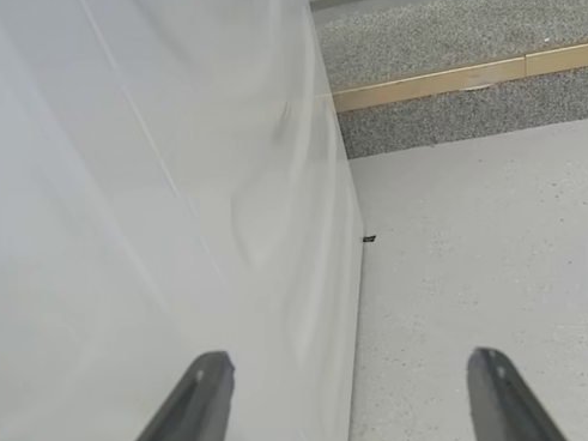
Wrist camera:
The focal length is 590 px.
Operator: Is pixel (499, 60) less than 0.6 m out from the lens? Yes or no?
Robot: no
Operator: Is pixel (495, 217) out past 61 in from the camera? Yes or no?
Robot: no
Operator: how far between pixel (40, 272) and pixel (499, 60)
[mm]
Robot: ~731 mm
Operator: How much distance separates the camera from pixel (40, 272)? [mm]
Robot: ~251 mm
